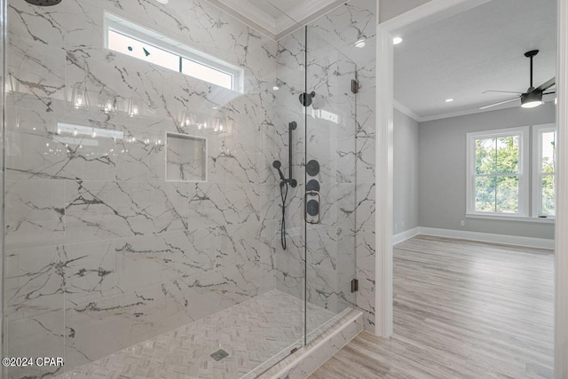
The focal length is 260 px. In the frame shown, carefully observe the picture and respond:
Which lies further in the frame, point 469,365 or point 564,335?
point 469,365

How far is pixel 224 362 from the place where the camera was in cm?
163

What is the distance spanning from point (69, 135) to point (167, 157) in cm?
59

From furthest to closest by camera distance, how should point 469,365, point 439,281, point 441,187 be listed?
point 441,187
point 439,281
point 469,365

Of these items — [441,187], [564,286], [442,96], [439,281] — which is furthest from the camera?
[441,187]

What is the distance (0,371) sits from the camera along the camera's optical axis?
1190 millimetres

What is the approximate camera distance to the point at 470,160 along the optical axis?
5.88 metres

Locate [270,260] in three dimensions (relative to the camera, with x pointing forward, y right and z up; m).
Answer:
(2.56, -0.14, -0.71)

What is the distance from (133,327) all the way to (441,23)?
4.05 meters

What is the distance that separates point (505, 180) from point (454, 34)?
4.06 meters

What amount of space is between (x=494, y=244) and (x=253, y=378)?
6066mm

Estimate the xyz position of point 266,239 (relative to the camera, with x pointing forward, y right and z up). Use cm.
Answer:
(259, -17, -50)

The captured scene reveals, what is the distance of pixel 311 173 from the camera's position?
2.08 m

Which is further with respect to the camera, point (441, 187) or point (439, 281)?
point (441, 187)

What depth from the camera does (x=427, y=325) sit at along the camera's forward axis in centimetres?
220

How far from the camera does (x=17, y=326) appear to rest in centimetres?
140

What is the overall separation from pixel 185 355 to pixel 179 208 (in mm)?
1036

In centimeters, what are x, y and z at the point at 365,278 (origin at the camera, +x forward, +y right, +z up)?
(213, 67, -73)

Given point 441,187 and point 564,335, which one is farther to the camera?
point 441,187

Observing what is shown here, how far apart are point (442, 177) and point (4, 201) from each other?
7233 mm

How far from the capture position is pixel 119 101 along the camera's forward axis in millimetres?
1743

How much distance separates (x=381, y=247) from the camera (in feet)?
6.64

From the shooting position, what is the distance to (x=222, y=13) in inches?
93.3
